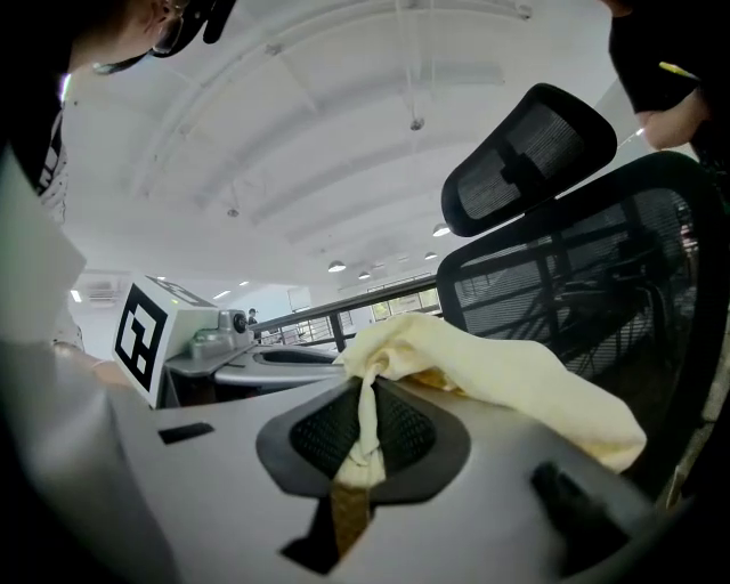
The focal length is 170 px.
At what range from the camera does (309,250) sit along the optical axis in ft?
19.388

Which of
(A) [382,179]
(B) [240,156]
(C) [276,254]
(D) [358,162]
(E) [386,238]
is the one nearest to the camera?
(B) [240,156]

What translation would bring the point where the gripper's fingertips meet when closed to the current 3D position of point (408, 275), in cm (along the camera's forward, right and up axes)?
(775.3, 178.4, 68.8)

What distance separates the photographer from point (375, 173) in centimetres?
347.2

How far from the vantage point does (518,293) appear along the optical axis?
0.250 metres

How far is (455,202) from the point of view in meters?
0.338

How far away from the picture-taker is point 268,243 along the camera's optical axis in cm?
441.2

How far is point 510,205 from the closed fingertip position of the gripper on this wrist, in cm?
38.2

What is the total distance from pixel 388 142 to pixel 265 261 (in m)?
4.130

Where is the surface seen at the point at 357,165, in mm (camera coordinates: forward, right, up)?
(3167, -278, 2602)

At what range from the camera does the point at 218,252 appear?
9.549 feet

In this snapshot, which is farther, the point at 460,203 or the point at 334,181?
the point at 334,181

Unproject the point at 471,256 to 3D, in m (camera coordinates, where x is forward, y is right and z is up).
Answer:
(0.354, 0.229, 0.075)

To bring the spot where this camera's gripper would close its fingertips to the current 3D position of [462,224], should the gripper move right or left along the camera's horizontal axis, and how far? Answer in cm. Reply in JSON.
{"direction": "right", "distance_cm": 21.5}

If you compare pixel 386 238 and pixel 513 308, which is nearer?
pixel 513 308

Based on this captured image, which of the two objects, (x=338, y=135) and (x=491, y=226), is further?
(x=338, y=135)

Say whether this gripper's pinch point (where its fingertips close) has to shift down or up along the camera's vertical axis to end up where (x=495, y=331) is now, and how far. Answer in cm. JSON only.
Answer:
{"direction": "down", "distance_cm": 3.0}

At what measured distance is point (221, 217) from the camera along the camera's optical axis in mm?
2956

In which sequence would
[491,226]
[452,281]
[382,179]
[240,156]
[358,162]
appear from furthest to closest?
[382,179] > [358,162] > [240,156] > [452,281] > [491,226]

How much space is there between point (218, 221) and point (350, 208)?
3.301 m

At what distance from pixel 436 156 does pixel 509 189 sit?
4.229m

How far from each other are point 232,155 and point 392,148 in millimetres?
2912

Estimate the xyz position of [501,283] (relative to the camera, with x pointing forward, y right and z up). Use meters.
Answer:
(0.286, 0.252, 0.011)

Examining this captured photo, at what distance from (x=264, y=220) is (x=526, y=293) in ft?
16.819

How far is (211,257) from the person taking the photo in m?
2.743

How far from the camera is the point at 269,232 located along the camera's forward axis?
4392 mm

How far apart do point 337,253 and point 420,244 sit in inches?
134.61
